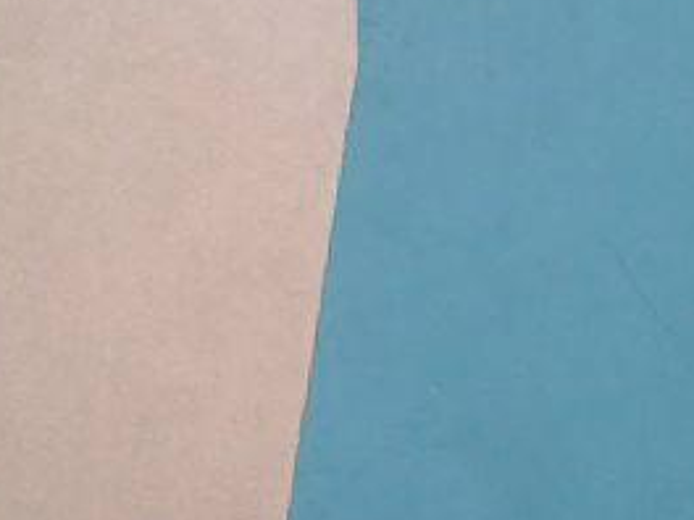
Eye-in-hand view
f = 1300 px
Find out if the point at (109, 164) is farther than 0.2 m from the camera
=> Yes
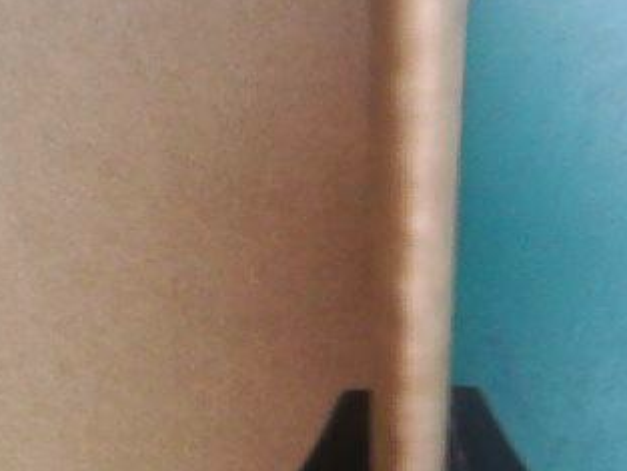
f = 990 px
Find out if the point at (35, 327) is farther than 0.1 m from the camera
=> Yes
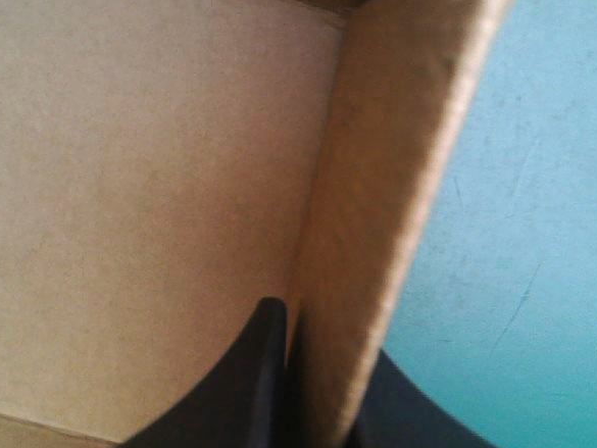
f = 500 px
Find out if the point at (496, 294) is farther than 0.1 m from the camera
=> Yes
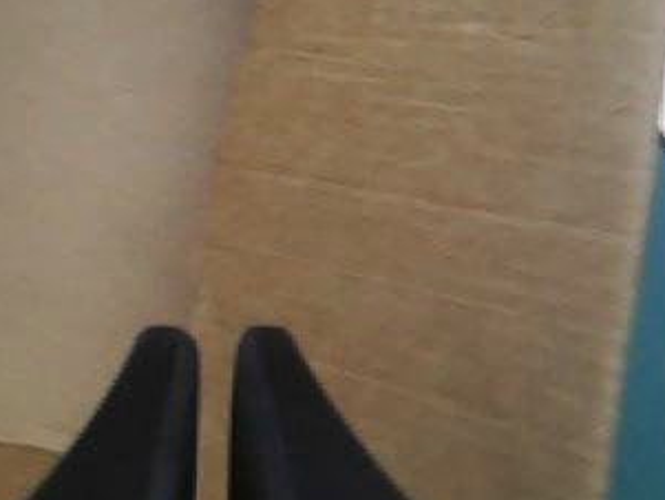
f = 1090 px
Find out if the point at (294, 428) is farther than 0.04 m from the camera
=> Yes
